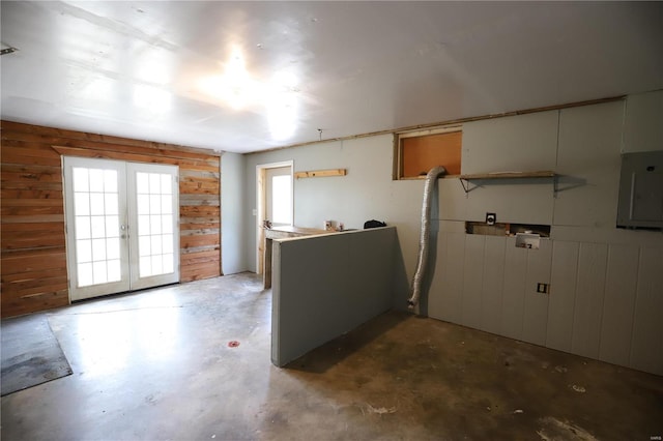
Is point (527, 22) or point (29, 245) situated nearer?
point (527, 22)

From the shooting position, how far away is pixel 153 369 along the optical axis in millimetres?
2570

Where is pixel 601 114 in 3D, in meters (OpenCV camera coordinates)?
(2.40, -0.94, 2.71)

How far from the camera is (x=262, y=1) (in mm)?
1414

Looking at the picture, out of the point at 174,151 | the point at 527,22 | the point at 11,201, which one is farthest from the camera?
the point at 174,151

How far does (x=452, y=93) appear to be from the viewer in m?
2.63

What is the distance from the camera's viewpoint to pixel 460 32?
1.68m

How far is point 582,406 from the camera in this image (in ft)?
7.15

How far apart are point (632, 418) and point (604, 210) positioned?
1.63 meters

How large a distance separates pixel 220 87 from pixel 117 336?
8.90 ft

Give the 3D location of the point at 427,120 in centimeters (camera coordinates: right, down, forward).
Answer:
(109, -114, 348)

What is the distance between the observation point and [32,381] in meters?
2.37

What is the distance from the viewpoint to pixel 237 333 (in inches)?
129

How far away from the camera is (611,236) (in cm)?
271

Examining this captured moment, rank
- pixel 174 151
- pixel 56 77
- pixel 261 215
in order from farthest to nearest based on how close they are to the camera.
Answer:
1. pixel 261 215
2. pixel 174 151
3. pixel 56 77

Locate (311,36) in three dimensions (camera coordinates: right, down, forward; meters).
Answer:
(-0.11, -1.03, 1.71)

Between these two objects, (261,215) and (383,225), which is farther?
(261,215)

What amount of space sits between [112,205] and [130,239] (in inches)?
21.8

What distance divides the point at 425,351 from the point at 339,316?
905 mm

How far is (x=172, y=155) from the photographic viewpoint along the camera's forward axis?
5.02m

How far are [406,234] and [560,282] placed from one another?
1.65m

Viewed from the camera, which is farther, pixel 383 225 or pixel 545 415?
pixel 383 225

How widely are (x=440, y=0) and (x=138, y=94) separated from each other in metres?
2.54
